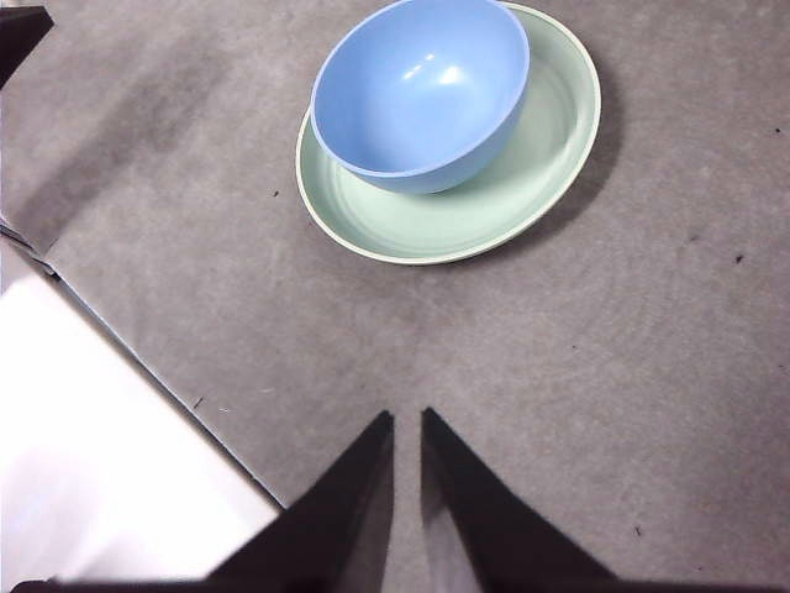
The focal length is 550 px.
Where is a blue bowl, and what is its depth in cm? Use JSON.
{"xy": [417, 93], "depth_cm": 38.4}
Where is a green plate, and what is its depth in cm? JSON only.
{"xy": [459, 222], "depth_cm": 34.7}
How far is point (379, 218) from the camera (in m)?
0.367
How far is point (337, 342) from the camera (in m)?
0.349
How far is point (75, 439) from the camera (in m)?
0.383
